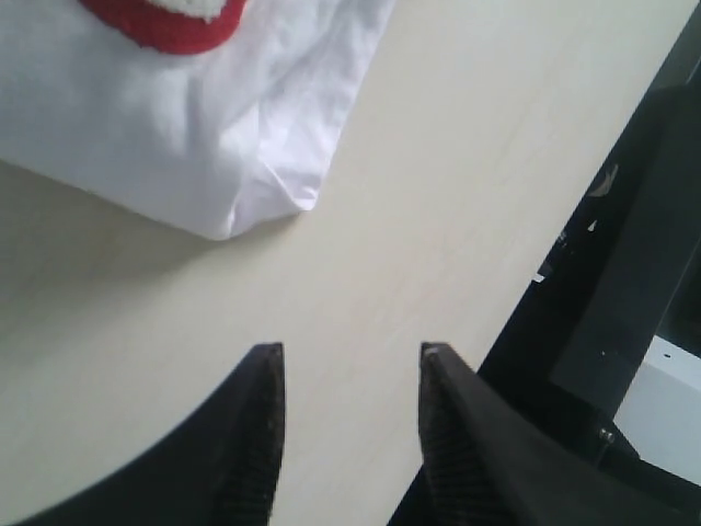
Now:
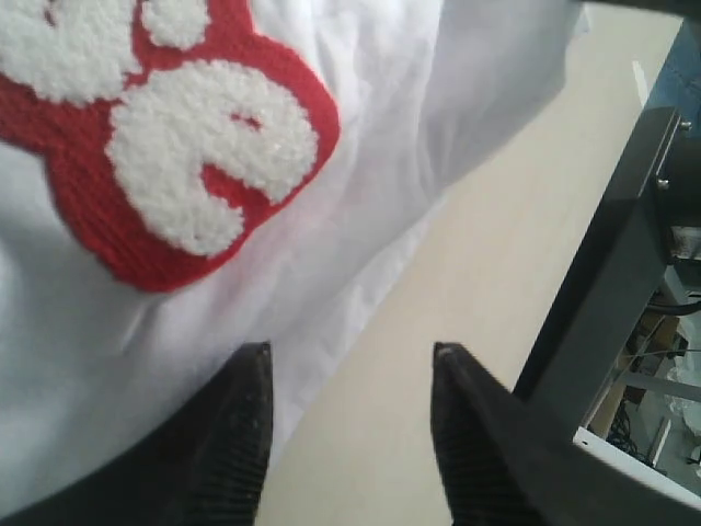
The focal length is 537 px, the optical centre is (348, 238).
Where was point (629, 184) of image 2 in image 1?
[680, 68]
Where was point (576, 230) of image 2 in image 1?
[610, 123]
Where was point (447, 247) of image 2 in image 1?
[433, 145]
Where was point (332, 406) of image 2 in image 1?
[312, 287]
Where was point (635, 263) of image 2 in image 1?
[696, 156]
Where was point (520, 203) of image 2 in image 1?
[528, 97]
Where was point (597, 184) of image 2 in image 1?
[640, 72]
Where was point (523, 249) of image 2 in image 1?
[533, 145]
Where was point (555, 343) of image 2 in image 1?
[609, 247]
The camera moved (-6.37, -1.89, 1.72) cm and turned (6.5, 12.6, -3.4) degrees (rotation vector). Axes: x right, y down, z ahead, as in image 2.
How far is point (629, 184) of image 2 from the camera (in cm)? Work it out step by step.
Match in image 1: (680, 68)
Lens distortion: small
Corrected for the turn = (680, 68) rotated by (-6.5, -12.6, 3.4) degrees = (535, 161)
Disparity in x = 535 − 629 = -94 px
Pixels from centre = 535 − 348 = 187 px
Depth = (focal length × move right − pixels from centre × move ahead) ÷ disparity = (537 × (-6.37) − 187 × 1.72) ÷ (-94) = (-3420.69 − 321.64) ÷ (-94) = -3742.33 ÷ (-94) = 39.8 cm
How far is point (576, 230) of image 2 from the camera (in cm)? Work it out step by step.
Match in image 1: (610, 123)
Lens distortion: small
Corrected for the turn = (610, 123) rotated by (-6.5, -12.6, 3.4) degrees = (477, 203)
Disparity in x = 477 − 576 = -99 px
Pixels from centre = 477 − 348 = 129 px
Depth = (focal length × move right − pixels from centre × move ahead) ÷ disparity = (537 × (-6.37) − 129 × 1.72) ÷ (-99) = (-3420.69 − 221.88) ÷ (-99) = -3642.57 ÷ (-99) = 36.8 cm
